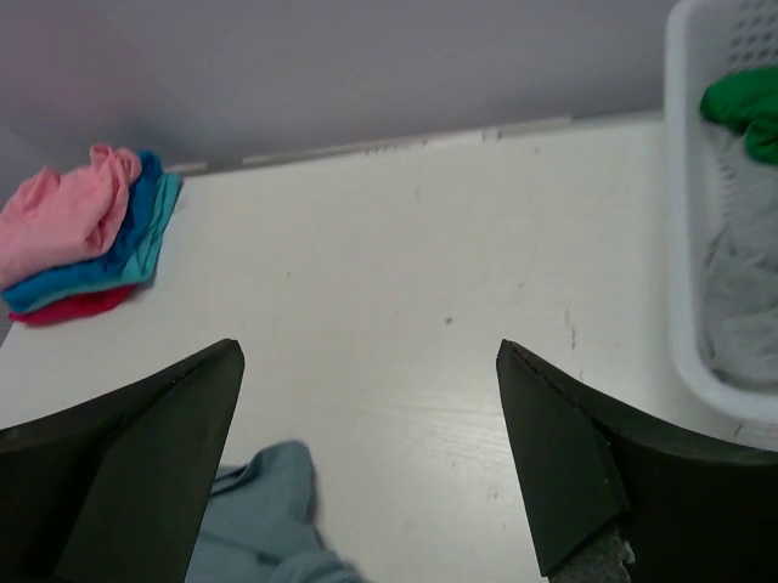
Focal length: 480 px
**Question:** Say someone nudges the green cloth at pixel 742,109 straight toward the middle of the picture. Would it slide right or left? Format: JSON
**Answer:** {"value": "left"}

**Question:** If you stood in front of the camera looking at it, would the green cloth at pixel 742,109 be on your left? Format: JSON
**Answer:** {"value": "yes"}

